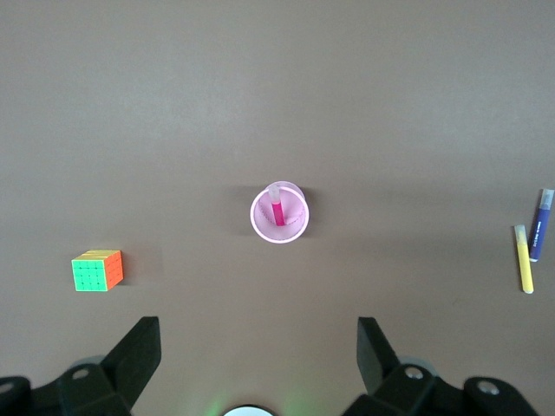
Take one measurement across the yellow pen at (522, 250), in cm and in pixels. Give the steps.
Actual size ~ 12.9 cm
Opposite edges: (519, 224), (528, 293)
Size in the image = sqrt((528 - 519)**2 + (293 - 224)**2) = 70 px
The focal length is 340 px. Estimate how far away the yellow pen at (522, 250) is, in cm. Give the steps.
Depth = focal length * actual size / size in the image = 340 * 12.9 / 70 = 62.7 cm
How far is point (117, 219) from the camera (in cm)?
63.7
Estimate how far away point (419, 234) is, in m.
0.608
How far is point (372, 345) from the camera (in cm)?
12.4
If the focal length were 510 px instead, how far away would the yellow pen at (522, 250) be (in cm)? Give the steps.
Depth = focal length * actual size / size in the image = 510 * 12.9 / 70 = 94.0 cm
